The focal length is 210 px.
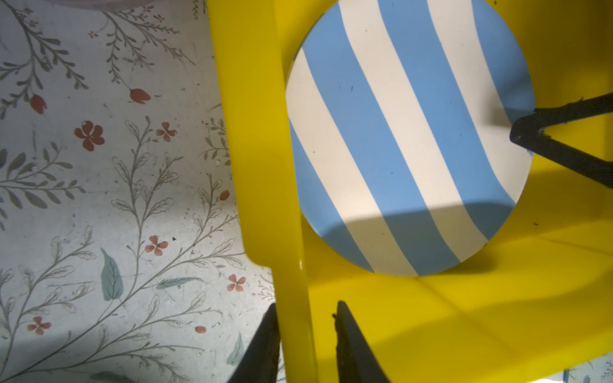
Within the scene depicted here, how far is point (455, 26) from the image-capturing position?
0.157 m

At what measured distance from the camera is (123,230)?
0.490 feet

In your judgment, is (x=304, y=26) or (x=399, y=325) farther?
(x=304, y=26)

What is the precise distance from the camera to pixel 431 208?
0.559ft

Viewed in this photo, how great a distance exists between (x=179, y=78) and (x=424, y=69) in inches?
6.87

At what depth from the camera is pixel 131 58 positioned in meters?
0.141

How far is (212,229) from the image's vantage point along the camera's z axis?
0.161 meters

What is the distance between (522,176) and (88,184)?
32.2cm

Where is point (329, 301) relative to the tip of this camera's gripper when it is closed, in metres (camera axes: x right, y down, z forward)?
(0.017, 0.023, 0.061)

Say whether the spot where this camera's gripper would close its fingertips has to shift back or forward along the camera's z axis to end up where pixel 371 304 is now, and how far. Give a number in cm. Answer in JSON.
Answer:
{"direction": "forward", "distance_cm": 5.3}

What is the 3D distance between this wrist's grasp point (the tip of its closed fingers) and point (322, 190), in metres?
0.080

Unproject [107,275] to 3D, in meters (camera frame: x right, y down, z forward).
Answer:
(-0.139, 0.055, 0.150)

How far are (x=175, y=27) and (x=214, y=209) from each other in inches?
4.64

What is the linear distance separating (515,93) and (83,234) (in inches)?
13.02

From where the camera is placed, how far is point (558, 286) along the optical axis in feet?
0.466

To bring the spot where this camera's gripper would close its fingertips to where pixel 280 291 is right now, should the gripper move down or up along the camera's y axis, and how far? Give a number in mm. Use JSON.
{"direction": "up", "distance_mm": 19}

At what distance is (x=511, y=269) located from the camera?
0.164 m

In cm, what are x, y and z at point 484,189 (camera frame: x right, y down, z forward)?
(14.5, -0.2, 17.5)

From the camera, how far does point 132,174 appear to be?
14.7cm

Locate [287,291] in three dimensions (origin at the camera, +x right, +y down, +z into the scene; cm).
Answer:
(-0.6, 3.2, 7.3)

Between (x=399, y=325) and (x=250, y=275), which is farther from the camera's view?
(x=250, y=275)

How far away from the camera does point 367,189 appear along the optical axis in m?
0.160

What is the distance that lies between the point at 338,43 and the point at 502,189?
0.552 feet

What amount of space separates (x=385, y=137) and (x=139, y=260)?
19.5 cm

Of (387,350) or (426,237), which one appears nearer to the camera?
(387,350)
